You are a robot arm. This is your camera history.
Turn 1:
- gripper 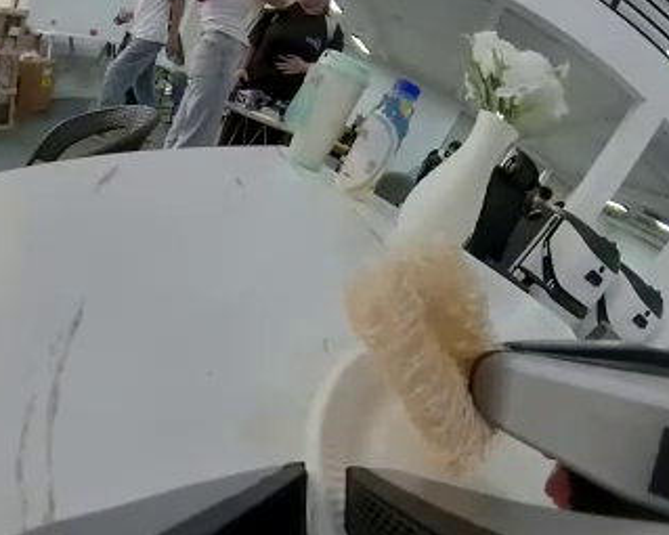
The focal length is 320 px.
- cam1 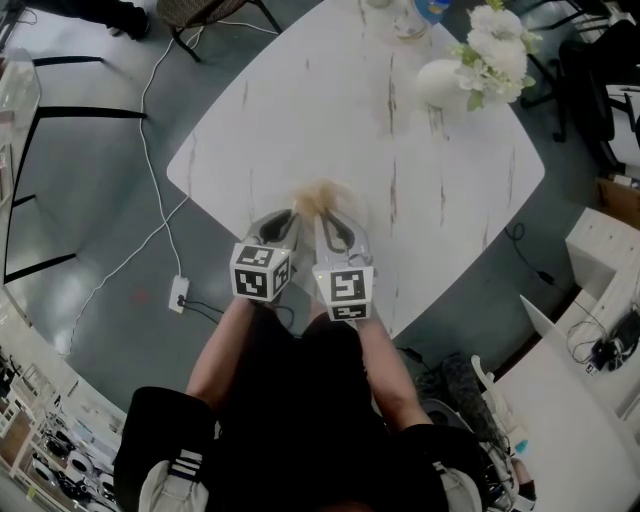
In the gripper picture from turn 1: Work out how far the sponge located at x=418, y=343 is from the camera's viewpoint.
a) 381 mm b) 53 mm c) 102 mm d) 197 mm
c) 102 mm
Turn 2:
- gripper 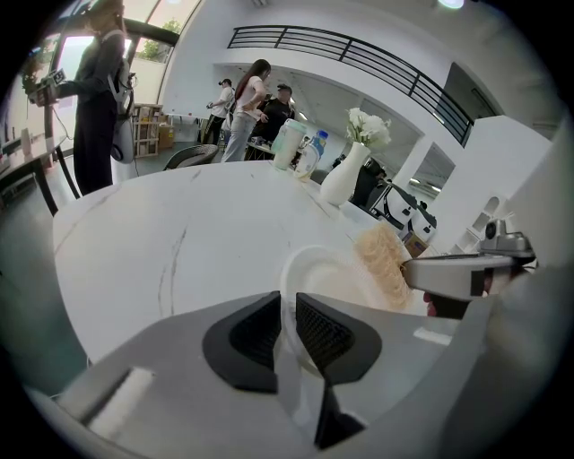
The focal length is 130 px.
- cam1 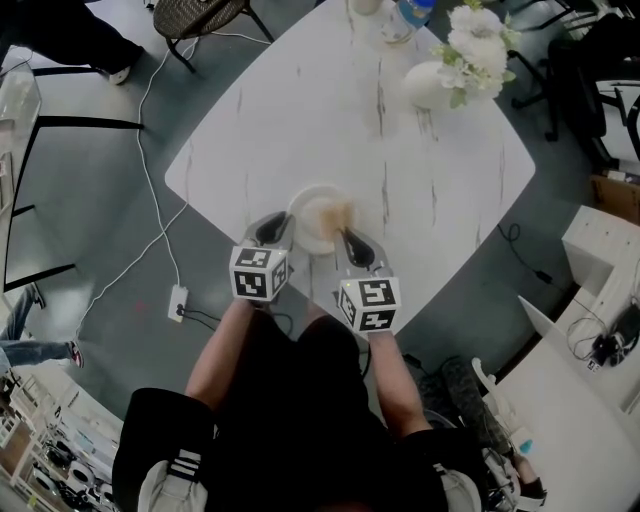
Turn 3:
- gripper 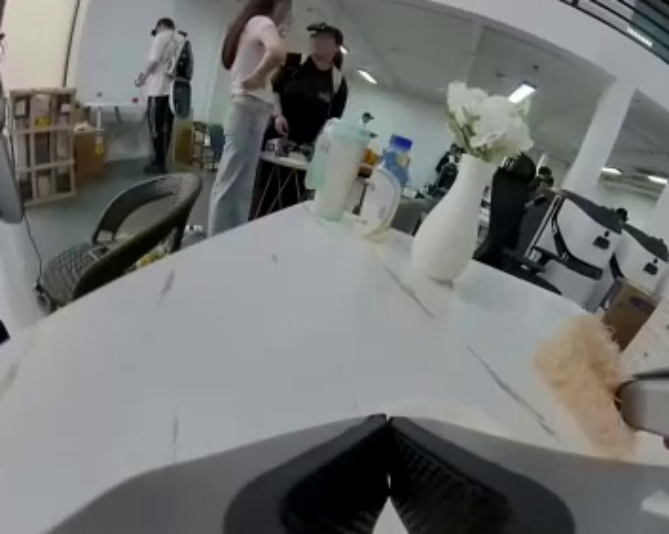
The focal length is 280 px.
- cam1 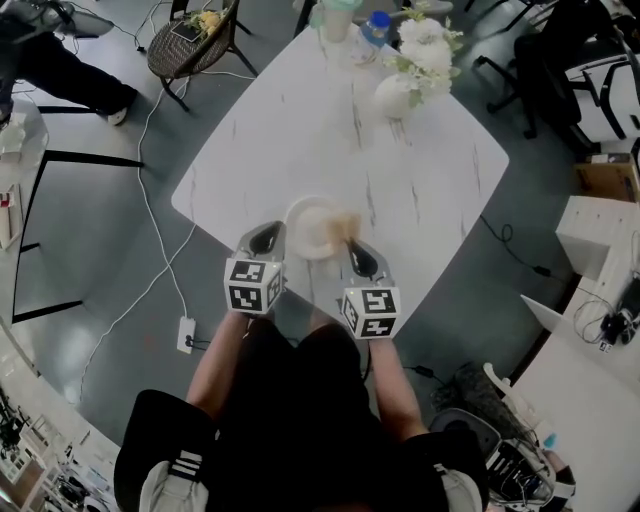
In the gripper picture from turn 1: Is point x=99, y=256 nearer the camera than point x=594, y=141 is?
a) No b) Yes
b) Yes
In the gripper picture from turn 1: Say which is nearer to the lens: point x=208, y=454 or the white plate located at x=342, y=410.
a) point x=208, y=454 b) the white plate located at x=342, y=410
a) point x=208, y=454
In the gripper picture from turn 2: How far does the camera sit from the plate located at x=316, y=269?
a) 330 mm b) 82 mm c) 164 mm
c) 164 mm
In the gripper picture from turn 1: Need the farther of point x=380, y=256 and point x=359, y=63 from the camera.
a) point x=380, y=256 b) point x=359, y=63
b) point x=359, y=63
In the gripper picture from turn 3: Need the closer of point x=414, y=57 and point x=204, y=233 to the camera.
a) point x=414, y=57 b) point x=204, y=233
b) point x=204, y=233
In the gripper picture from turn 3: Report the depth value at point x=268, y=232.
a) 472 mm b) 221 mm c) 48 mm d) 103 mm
a) 472 mm
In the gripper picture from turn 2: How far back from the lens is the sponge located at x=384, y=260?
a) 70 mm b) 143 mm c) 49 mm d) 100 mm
d) 100 mm
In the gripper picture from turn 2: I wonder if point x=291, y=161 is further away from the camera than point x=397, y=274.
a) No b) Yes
b) Yes
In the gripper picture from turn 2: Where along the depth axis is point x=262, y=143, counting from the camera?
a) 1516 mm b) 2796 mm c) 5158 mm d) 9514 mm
a) 1516 mm
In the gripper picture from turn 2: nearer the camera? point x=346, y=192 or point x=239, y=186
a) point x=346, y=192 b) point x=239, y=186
b) point x=239, y=186
